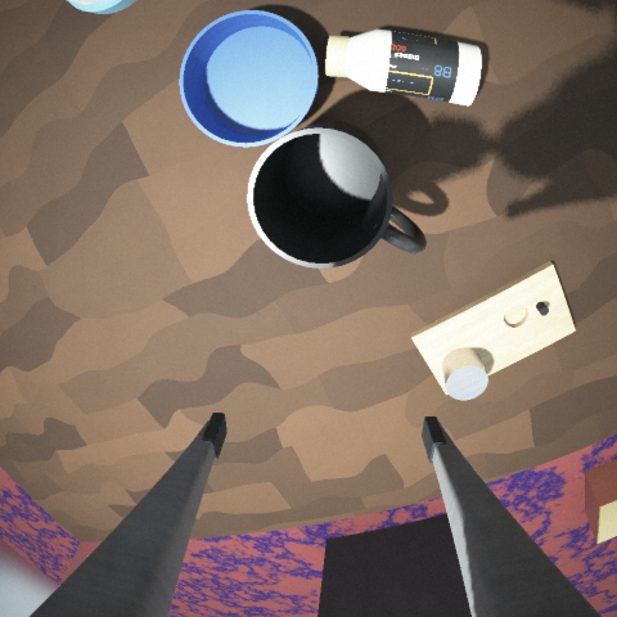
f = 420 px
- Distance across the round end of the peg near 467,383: 0.038 metres
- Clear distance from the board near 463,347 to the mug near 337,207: 0.097 metres
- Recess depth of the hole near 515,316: 0.006 metres
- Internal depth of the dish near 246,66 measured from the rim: 0.033 metres
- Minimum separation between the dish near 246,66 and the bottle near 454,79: 0.005 metres
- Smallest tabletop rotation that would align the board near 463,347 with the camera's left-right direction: 34 deg
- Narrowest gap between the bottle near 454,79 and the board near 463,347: 0.153 metres
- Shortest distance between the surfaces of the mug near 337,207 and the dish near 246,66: 0.003 metres
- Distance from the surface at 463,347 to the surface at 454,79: 0.229 metres
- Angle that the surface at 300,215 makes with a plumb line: 0 deg
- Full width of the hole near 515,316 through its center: 0.024 metres
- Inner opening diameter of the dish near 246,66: 0.092 metres
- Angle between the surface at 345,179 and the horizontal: 0 deg
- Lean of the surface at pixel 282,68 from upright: 90 deg
